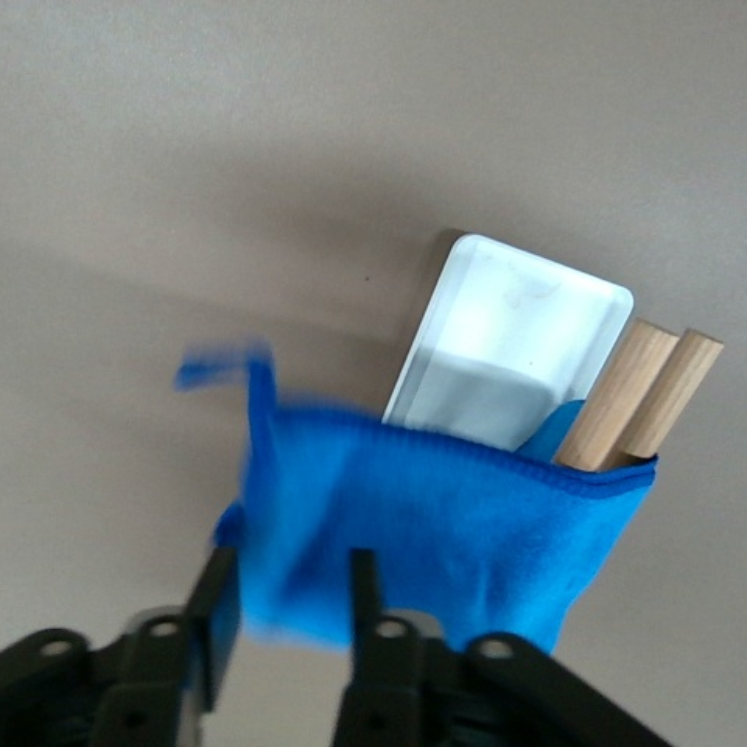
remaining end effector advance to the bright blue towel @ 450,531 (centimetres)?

3.3

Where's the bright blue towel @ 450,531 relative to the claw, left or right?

right

